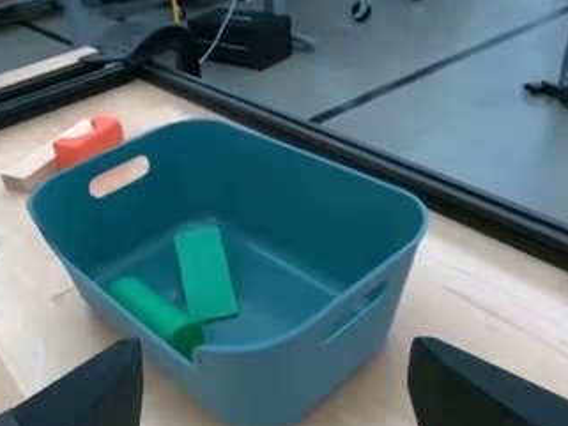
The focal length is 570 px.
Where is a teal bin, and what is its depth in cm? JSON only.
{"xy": [319, 225], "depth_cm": 34.5}
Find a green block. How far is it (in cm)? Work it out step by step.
Pixel: (202, 258)
Endpoints: (180, 280), (226, 268)
Apparent span = sqrt((226 - 180)**2 + (280 - 268)**2) = 48 px
True span ~ 3.0 cm
Distance = focal length * true span / apparent span = 570 * 3.0 / 48 = 35.6 cm
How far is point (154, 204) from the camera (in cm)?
40.3
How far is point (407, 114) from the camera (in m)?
2.40
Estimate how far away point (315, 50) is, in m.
3.12
